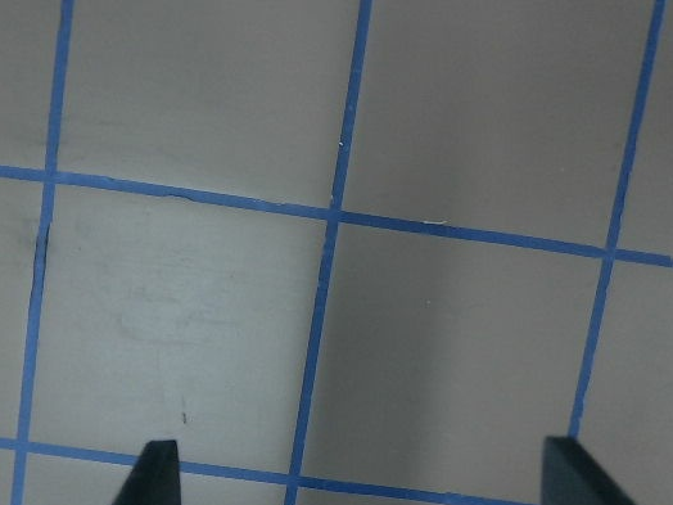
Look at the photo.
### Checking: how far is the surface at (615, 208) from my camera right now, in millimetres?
520

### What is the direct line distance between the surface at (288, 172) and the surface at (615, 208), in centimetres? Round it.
28

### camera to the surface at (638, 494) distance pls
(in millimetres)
555

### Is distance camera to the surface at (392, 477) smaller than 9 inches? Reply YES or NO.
NO

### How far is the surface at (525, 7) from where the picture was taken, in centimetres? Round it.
49

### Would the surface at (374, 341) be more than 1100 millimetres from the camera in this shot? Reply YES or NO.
NO

